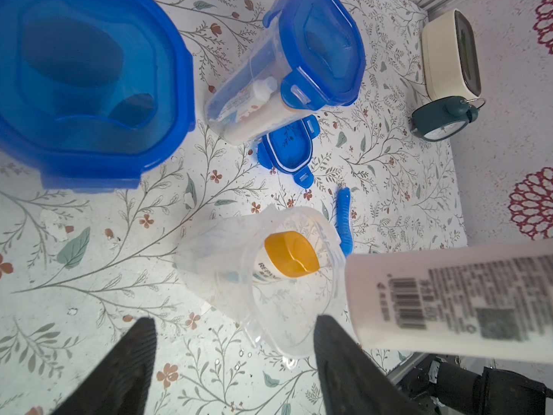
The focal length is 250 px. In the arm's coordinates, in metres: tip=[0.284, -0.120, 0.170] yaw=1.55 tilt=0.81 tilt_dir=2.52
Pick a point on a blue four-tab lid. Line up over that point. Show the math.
Blue four-tab lid: at (319, 30)
Going straight down, the gripper lands at: (150, 272)
Error right in the picture ≈ 0.081 m
Error up in the picture ≈ 0.168 m
Picture right, in the arm's axes = (cos(yaw), sin(yaw)) = (cos(1.55), sin(1.55)) = (0.021, 1.000)
Picture up, in the arm's axes = (-sin(yaw), cos(yaw)) = (-1.000, 0.021)
Move = error right × picture right + error up × picture up = 0.081 × (0.021, 1.000) + 0.168 × (-1.000, 0.021) = (-0.166, 0.085) m
Target = tip + move = (0.284, -0.120) + (-0.166, 0.085) = (0.118, -0.035) m
Distance to move = √((-0.166)² + 0.085²) = 0.186 m
Lined up before moving (within 0.02 m)? 0.186 ≥ 0.02, so no
